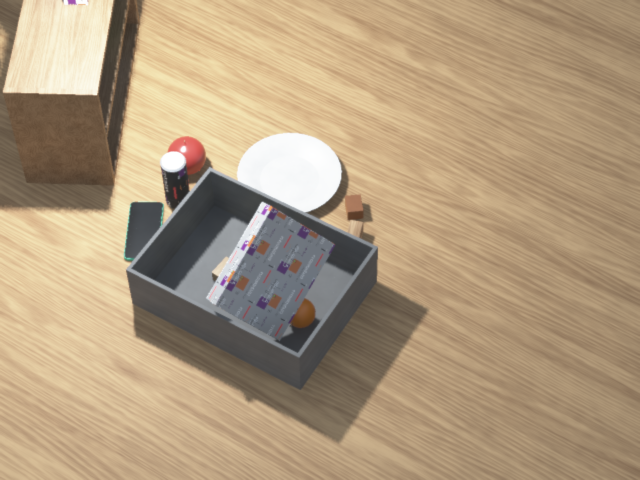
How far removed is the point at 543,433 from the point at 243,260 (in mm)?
661

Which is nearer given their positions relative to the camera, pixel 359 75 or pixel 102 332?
pixel 102 332

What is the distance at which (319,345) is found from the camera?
3.035m

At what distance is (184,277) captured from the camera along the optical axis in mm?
3208

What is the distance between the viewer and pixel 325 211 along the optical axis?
330.8 centimetres

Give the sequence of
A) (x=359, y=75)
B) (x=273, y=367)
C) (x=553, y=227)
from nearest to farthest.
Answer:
(x=273, y=367) → (x=553, y=227) → (x=359, y=75)

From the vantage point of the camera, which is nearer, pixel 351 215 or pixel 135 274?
pixel 135 274

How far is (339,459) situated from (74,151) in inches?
34.26

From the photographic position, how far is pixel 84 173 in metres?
3.327

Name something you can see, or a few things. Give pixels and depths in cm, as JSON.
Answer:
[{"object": "box", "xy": [270, 271], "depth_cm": 302.1}, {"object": "can", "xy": [174, 178], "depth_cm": 322.7}]

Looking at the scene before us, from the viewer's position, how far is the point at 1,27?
3637mm

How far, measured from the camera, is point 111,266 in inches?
127.17

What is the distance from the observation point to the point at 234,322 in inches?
118.17

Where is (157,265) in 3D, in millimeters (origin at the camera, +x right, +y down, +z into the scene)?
(-331, 52, 3187)

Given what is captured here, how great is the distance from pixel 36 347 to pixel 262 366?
45.6cm

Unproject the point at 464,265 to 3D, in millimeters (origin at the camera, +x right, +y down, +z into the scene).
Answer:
(297, 52, 3221)

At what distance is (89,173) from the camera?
3.326 meters

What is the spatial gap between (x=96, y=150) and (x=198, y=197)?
240 millimetres
